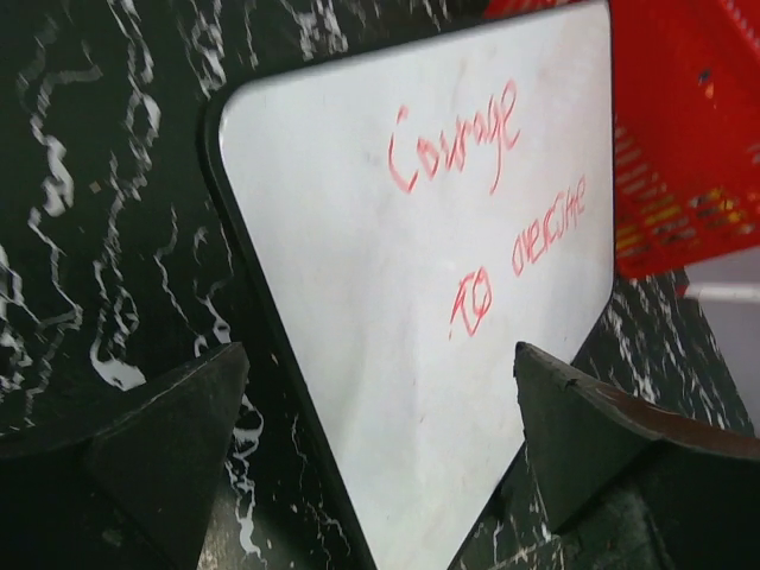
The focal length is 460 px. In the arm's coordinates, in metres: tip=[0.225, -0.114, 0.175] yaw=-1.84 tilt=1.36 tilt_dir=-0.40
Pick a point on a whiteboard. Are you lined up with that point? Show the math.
Whiteboard: at (418, 187)
Spot straight below the gripper: (320, 378)
Error right in the image: about 0.032 m
Error up in the image: about 0.090 m
Image right, in the arm's axes = (cos(yaw), sin(yaw)) = (cos(-1.84), sin(-1.84)) = (-0.266, -0.964)
Image up, in the arm's axes = (-sin(yaw), cos(yaw)) = (0.964, -0.266)
Move = error right * image right + error up * image up = 0.032 * (-0.266, -0.964) + 0.090 * (0.964, -0.266) = (0.078, -0.055) m
New position = tip + move = (0.225, -0.114) + (0.078, -0.055) = (0.303, -0.169) m
Distance to move = sqrt(0.078^2 + (-0.055)^2) = 0.095 m
Lined up (within 0.02 m)? 0.095 >= 0.02, so no
